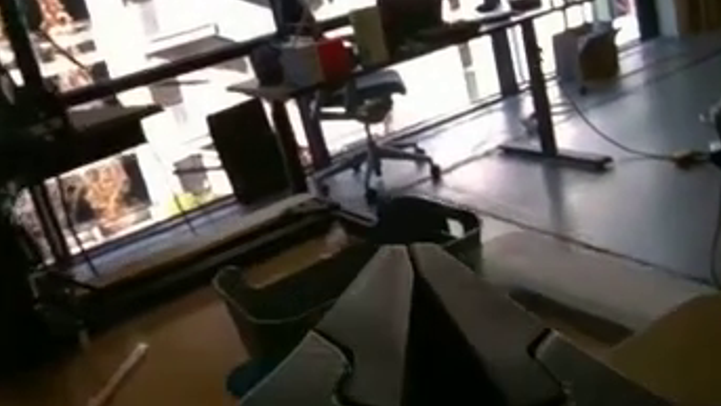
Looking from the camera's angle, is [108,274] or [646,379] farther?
[108,274]

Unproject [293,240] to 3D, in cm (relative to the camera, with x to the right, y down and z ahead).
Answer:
(-8.0, 4.4, 82.2)

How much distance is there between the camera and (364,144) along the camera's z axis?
4034mm

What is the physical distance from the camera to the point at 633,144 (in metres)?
3.46

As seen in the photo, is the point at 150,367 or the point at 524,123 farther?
the point at 524,123

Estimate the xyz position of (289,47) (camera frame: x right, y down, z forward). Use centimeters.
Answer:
(-27.2, -59.4, 256.4)

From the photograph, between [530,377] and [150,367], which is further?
[150,367]

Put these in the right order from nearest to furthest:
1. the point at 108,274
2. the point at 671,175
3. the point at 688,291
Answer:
the point at 688,291
the point at 108,274
the point at 671,175

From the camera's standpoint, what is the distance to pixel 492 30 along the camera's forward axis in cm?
286.5

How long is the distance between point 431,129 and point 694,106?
1.53 meters

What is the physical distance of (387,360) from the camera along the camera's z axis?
0.07m

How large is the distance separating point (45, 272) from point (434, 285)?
29.56 inches

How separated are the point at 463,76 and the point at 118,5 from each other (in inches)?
87.32

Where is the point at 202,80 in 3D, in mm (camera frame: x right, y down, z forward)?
(-877, -681, 3750)

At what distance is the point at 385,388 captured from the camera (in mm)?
63

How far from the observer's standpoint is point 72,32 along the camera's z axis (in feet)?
11.20

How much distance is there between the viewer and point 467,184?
3.60 m

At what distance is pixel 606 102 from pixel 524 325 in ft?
14.79

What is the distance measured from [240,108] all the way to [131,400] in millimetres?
3196

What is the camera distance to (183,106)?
12.235 feet

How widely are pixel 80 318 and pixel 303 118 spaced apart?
126.80 inches

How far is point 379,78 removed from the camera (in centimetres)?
368.7

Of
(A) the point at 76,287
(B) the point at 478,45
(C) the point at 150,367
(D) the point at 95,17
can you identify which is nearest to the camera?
(C) the point at 150,367
